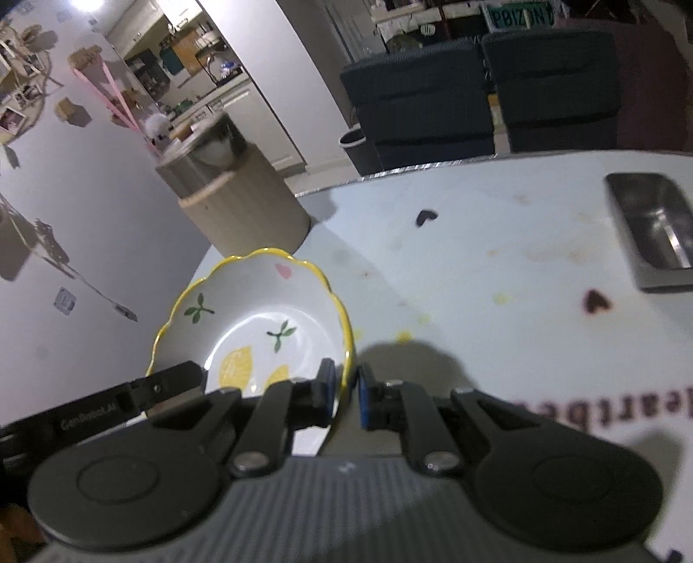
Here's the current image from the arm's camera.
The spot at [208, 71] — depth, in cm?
roughly 187.3 centimetres
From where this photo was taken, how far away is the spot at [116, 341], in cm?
roughly 73.6 centimetres
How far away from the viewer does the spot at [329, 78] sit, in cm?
roughly 166.7 centimetres
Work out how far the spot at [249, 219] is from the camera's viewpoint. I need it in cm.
roughly 39.5 centimetres
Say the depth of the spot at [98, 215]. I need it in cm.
roughly 68.7 centimetres
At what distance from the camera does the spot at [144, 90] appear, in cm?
roughly 76.2 centimetres
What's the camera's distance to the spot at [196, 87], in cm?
roughly 219.3 centimetres
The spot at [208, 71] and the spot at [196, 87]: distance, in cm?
roughly 43.0 centimetres
